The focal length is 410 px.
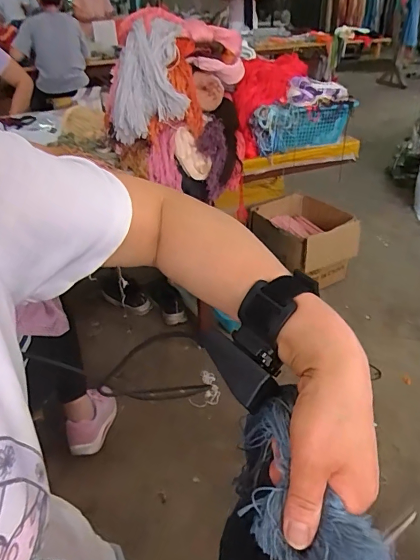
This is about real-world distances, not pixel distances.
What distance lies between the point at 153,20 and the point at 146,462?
3.833 feet

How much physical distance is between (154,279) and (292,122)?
0.806 metres

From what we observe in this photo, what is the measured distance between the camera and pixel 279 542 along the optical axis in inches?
9.50

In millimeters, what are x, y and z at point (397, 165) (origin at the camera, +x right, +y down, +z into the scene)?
(1196, -726, 2608)

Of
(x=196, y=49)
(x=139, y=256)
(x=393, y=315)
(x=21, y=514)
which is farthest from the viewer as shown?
(x=393, y=315)

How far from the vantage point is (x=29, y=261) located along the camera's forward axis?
0.273m

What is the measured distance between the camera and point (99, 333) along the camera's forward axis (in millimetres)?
1606

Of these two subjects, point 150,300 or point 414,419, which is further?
point 150,300

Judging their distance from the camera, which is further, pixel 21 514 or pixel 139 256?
pixel 139 256

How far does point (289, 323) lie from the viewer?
27.3cm

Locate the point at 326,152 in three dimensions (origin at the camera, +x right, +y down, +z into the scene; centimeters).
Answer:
(33.3, -36.5, 116.7)

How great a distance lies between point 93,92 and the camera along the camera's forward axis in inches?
64.04

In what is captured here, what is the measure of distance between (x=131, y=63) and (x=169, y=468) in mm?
1041

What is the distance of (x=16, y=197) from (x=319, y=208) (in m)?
1.617

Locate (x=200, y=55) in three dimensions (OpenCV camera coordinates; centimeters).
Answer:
(-2.5, -58.9, 107.4)

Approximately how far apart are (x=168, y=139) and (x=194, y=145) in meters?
0.068

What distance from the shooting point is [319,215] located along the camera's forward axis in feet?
5.738

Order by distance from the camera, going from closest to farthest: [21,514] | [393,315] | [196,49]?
[21,514] < [196,49] < [393,315]

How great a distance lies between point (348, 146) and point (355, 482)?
1146mm

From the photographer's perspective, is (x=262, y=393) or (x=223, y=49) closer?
(x=262, y=393)

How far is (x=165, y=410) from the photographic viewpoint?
4.087 ft

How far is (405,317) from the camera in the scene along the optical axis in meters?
1.543

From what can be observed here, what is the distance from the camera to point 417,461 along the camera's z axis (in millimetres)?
1088
